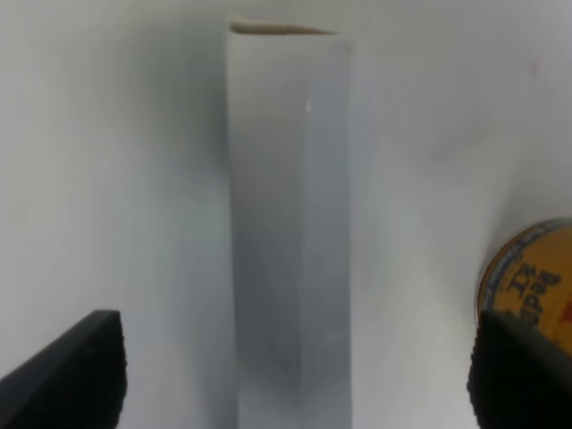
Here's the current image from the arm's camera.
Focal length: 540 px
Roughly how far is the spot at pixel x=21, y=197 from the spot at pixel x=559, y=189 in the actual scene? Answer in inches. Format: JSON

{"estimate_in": 7.4}

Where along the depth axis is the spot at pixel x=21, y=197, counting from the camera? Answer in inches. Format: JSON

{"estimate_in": 7.4}

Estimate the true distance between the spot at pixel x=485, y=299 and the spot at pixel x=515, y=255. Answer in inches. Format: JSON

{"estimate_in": 0.7}

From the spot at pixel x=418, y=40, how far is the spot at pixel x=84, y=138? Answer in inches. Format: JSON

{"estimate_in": 4.7}

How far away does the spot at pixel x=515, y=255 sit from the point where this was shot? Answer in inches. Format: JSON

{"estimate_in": 7.1}

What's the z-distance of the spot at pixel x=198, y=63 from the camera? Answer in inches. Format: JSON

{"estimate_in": 7.3}

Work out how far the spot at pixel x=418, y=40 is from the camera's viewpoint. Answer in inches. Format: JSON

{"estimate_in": 7.4}

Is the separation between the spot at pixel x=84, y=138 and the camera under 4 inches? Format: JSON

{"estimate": false}

